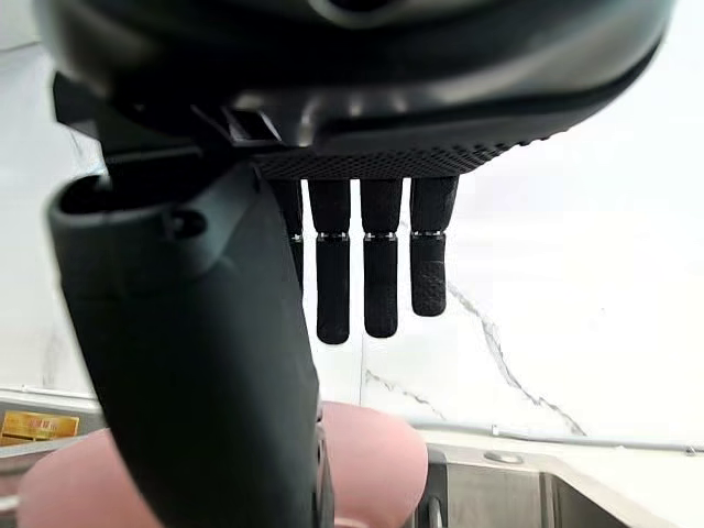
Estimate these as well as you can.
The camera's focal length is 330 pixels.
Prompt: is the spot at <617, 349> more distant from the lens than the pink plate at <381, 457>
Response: yes

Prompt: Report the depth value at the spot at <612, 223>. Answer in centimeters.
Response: around 43.3 cm

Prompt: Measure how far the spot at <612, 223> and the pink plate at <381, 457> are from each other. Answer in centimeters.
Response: around 43.4 cm

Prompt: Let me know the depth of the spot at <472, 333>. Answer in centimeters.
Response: around 41.8 cm

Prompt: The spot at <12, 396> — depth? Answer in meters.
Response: around 0.476 m

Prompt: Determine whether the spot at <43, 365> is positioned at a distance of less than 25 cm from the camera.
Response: no

